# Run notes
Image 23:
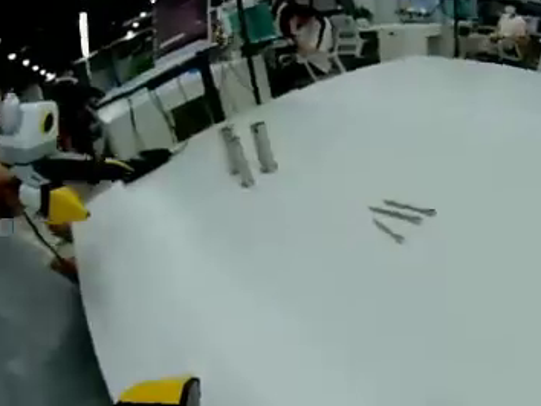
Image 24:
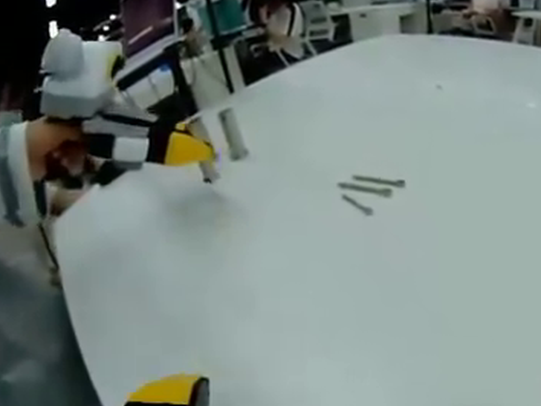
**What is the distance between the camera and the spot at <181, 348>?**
0.210 m

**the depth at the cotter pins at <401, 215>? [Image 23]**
0.266 m

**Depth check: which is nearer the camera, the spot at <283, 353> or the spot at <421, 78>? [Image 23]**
The spot at <283, 353>

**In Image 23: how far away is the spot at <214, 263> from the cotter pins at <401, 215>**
0.168 m

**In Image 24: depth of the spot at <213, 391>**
0.174 m

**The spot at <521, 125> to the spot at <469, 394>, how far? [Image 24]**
0.338 m

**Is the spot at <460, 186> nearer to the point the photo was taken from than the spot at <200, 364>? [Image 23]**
No

